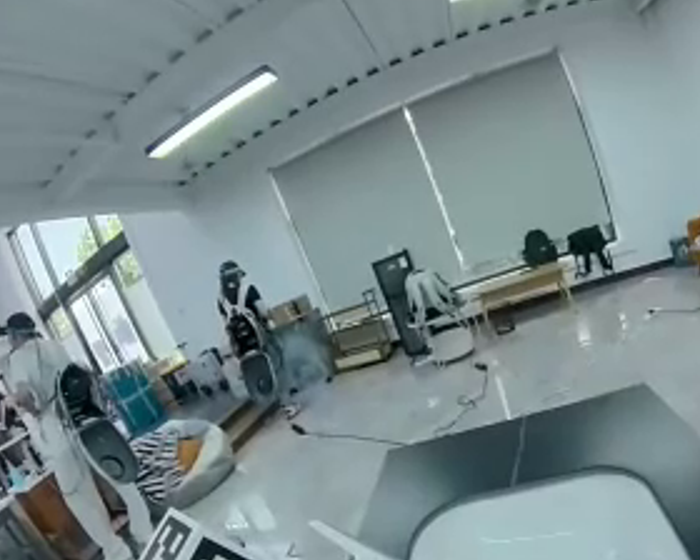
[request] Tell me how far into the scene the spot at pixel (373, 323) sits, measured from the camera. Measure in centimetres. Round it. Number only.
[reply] 437
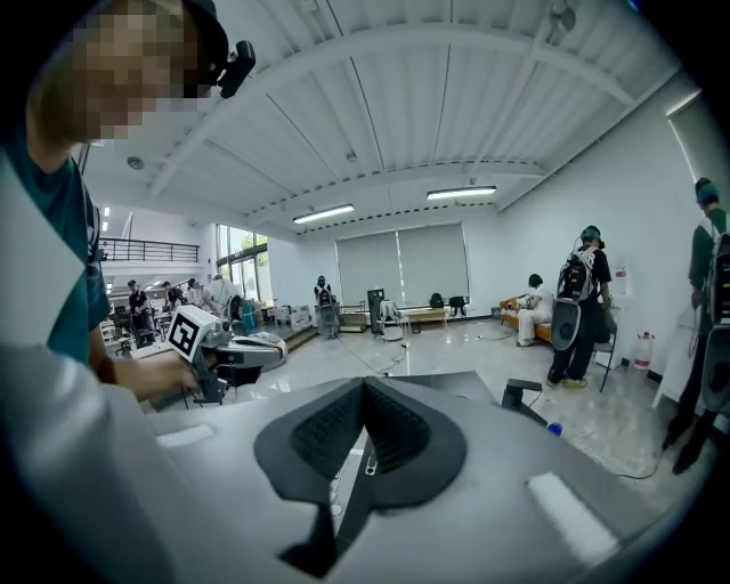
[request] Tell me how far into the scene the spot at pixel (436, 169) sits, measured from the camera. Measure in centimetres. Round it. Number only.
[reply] 225
